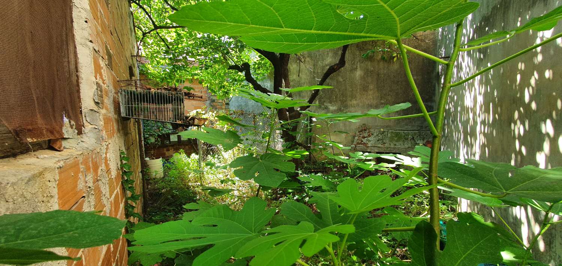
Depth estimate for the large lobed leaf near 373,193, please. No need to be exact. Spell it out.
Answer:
Six hundred seventy-six millimetres
